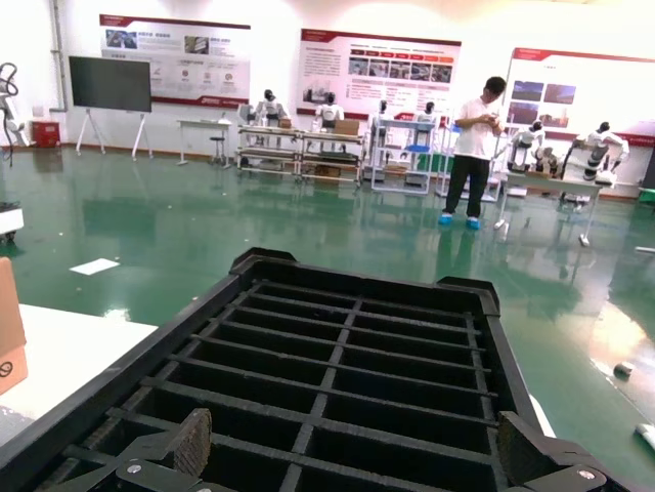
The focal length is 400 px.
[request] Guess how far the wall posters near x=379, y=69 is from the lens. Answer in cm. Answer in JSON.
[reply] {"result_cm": 634}
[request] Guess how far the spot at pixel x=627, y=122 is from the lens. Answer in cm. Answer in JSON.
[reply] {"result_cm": 580}
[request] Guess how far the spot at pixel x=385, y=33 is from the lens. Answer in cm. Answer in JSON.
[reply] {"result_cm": 619}
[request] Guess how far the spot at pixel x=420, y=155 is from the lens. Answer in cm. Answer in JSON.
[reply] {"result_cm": 617}
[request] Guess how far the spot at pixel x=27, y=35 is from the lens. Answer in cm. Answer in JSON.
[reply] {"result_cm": 594}
